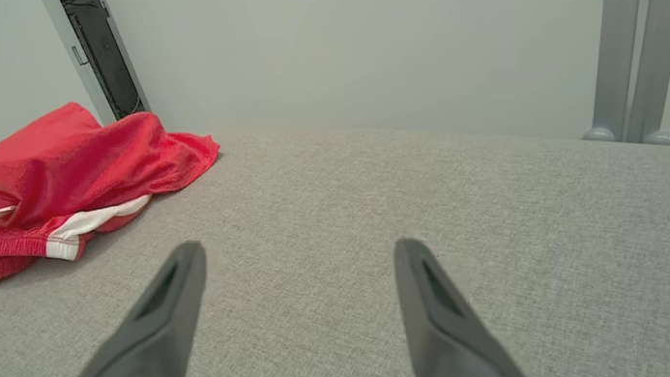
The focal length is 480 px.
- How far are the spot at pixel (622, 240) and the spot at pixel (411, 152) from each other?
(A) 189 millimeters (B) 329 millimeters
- (A)
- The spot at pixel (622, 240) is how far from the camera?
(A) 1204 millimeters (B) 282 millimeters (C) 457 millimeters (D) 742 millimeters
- (B)
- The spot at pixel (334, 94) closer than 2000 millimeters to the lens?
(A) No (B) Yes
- (B)
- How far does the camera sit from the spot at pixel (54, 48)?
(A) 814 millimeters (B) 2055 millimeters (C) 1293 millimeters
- (A)
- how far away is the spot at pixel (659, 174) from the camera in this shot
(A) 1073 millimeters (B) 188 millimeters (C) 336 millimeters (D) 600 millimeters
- (C)
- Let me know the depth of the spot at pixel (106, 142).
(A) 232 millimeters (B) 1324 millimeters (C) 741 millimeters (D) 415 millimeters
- (D)
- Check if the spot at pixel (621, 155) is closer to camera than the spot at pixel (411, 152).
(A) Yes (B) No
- (A)
